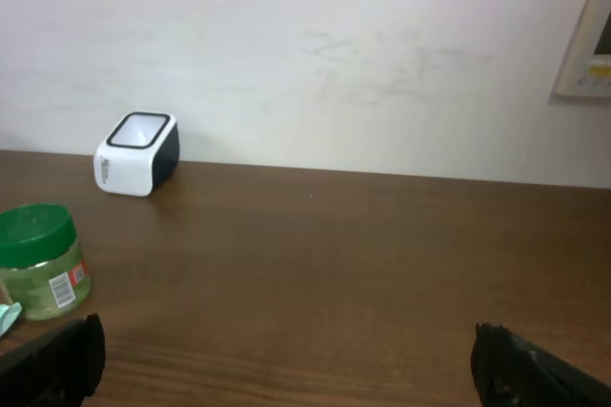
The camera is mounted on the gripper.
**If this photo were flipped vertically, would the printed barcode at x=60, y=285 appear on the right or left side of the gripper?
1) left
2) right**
1

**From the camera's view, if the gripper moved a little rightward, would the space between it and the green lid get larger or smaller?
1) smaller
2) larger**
2

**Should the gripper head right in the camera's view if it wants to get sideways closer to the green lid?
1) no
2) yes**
1

